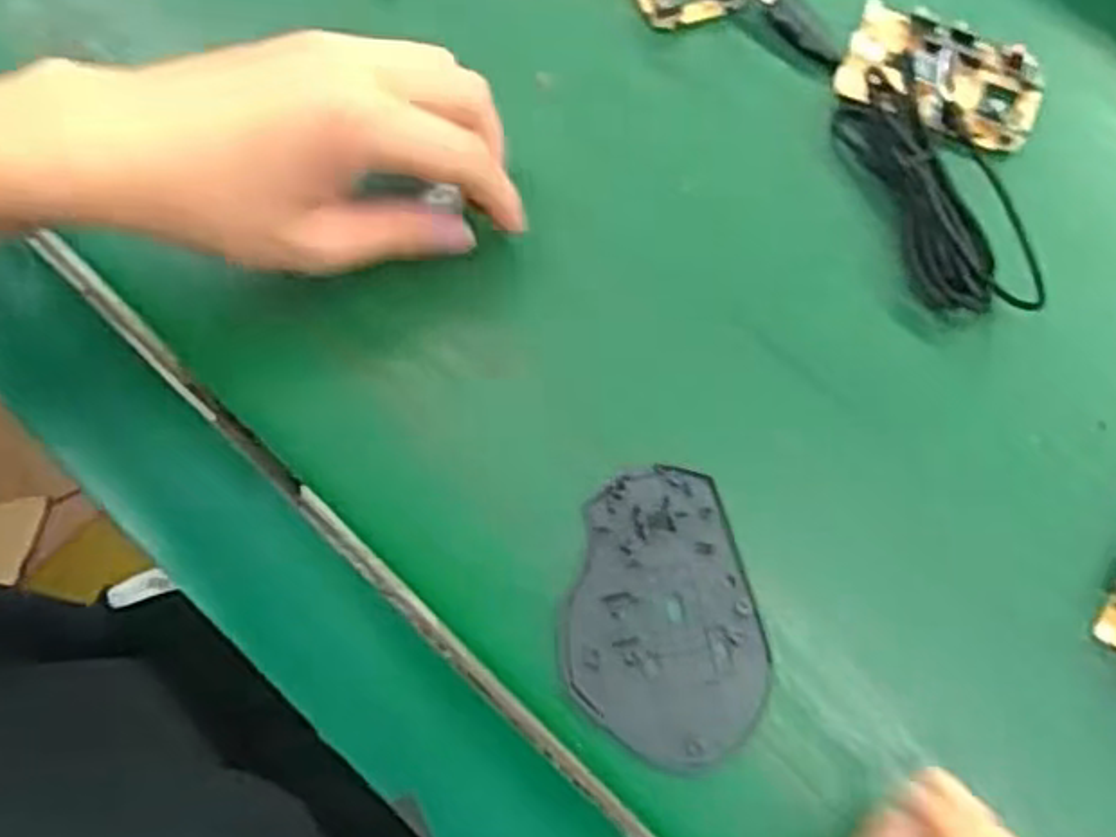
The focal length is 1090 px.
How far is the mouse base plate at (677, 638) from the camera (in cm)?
40.3
